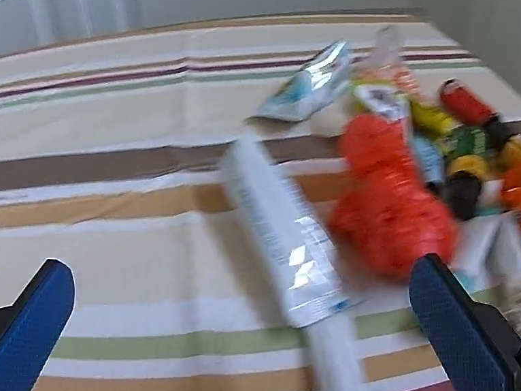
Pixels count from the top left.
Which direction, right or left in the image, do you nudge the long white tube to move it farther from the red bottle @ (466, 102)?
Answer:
Left.
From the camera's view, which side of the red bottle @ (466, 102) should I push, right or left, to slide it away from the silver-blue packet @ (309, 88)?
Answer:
Left.
